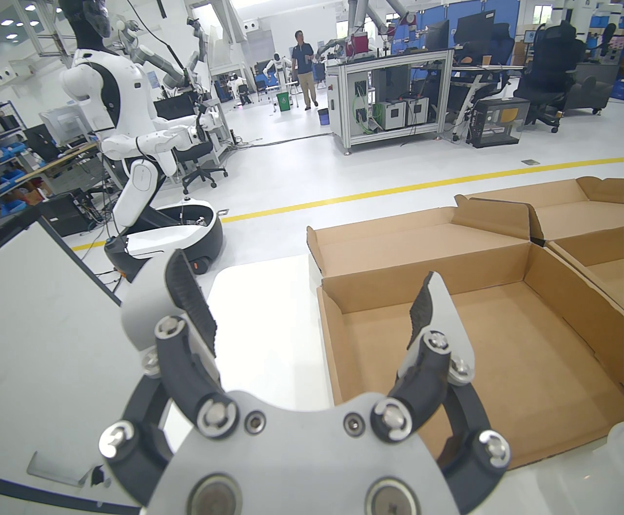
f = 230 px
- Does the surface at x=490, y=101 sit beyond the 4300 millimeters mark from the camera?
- no
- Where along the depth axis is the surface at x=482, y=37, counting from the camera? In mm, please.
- It's 1981 millimeters away.
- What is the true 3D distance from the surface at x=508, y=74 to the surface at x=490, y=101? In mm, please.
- Around 987 millimeters, point to point.
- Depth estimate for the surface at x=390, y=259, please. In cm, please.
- It's roughly 35.4 centimeters from the lens.
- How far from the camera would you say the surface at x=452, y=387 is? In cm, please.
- 7.4 centimeters, roughly.
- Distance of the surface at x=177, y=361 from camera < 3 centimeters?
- no
